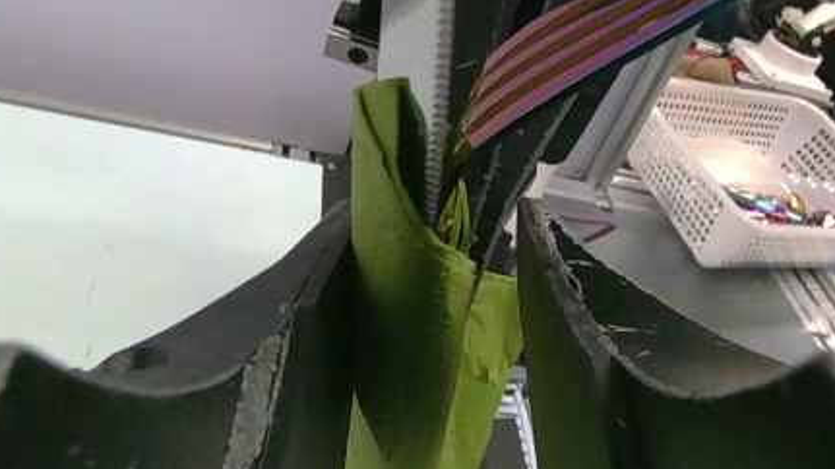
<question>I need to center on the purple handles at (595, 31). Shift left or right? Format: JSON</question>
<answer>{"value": "right"}</answer>
